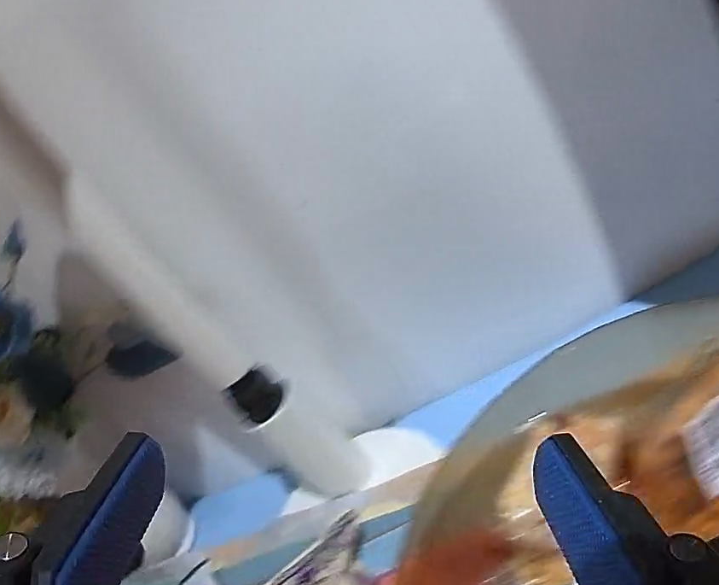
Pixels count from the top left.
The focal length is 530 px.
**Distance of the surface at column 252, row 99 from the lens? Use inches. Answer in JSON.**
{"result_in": 11.8}

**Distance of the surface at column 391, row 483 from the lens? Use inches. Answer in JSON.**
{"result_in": 14.1}

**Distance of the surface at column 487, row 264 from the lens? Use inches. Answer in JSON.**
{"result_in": 14.2}

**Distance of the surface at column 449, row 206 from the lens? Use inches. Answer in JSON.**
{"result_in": 13.2}

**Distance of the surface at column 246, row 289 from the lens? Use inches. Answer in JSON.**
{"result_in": 14.7}

